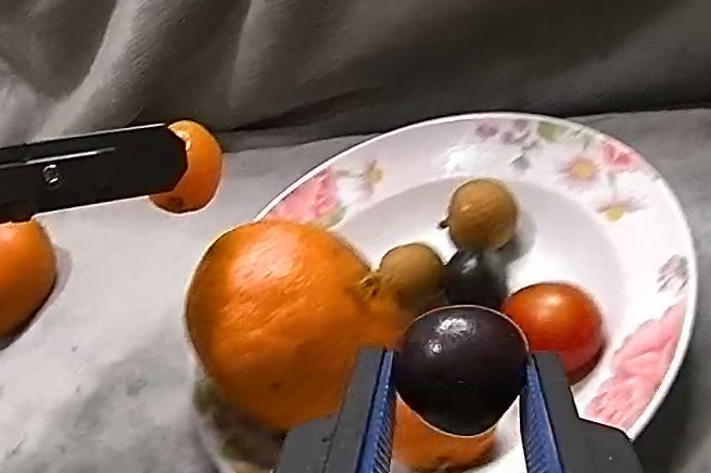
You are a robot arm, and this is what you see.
> Give an estimate of the distance between the floral plate near (x=604, y=222) and the red tomato-like fruit near (x=555, y=316).
2.0 inches
> Give an estimate of the distance between the big orange near (x=283, y=305) and the dark purple fruit near (x=458, y=359).
3.4 inches
> I need the width of the dark purple fruit near (x=458, y=359).
0.9 inches or so.
> which of the floral plate near (x=604, y=222) and the big orange near (x=283, y=305) does the camera see from farther away
My answer is the floral plate.
